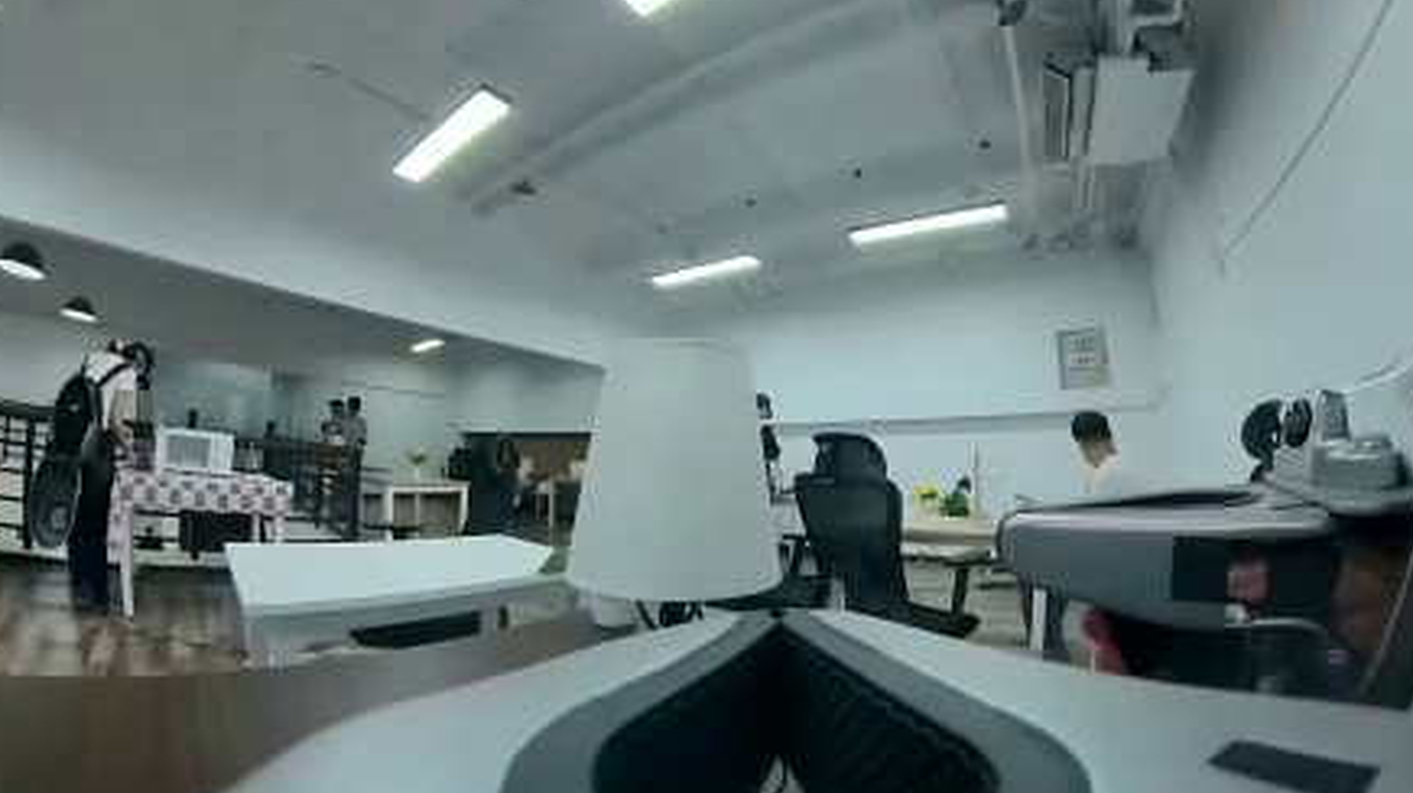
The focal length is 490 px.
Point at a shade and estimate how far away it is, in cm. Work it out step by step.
Location: (674, 515)
Opposite edges: (674, 342), (674, 599)
Size in pixels = 599 - 342 = 257 px
Actual size ≈ 16.9 cm
Depth = focal length * actual size / size in pixels = 490 * 16.9 / 257 = 32.2 cm
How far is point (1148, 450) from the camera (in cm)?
367.9
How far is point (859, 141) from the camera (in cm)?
345.4
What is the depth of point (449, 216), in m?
3.843
